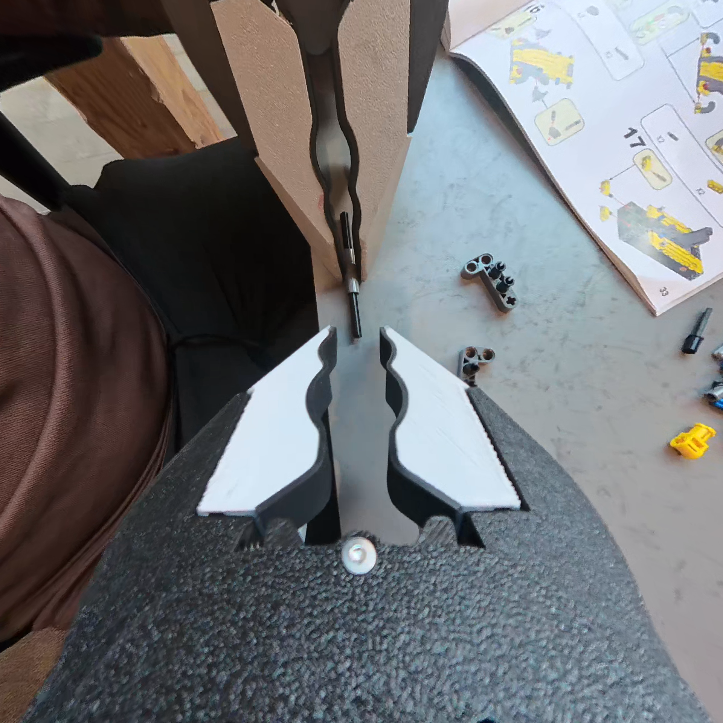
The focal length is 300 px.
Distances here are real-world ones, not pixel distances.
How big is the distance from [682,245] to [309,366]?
0.627 ft

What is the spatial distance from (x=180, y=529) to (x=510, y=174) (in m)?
0.205

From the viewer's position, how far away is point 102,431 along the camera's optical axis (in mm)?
205

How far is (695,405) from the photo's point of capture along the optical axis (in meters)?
0.142

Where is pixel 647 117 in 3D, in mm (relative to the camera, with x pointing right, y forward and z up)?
(147, 156, 126)

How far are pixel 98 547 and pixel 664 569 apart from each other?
1.141ft

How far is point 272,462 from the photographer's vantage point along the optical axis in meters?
0.072

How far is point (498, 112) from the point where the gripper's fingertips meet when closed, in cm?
14.7

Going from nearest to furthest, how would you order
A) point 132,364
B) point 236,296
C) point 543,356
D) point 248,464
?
1. point 248,464
2. point 543,356
3. point 132,364
4. point 236,296

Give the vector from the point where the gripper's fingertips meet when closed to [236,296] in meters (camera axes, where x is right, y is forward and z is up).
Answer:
(-0.126, 0.155, 0.051)

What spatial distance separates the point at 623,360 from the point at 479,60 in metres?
0.174

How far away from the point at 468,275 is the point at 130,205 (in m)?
0.336

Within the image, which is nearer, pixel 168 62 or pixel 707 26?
pixel 707 26

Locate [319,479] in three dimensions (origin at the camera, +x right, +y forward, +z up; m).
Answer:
(-0.010, 0.071, -0.027)

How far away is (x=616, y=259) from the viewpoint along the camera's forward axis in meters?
0.151

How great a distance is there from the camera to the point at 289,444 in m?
0.077

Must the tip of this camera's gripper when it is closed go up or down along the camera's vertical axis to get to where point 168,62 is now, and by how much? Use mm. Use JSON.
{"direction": "up", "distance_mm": 651}

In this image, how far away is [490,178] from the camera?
0.164 meters

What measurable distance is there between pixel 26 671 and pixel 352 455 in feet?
4.472

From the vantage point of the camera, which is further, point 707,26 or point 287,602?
point 707,26

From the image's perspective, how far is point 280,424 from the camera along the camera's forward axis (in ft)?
0.271

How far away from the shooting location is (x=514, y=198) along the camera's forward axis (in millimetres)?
162

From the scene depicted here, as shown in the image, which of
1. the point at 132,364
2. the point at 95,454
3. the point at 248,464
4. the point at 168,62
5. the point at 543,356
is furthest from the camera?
the point at 168,62

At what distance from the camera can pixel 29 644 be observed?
813 mm

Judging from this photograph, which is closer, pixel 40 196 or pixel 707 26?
pixel 707 26

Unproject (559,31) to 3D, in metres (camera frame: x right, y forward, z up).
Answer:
(0.104, 0.159, 0.173)

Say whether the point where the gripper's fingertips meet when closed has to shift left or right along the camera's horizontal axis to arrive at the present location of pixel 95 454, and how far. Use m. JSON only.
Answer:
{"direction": "left", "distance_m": 0.176}
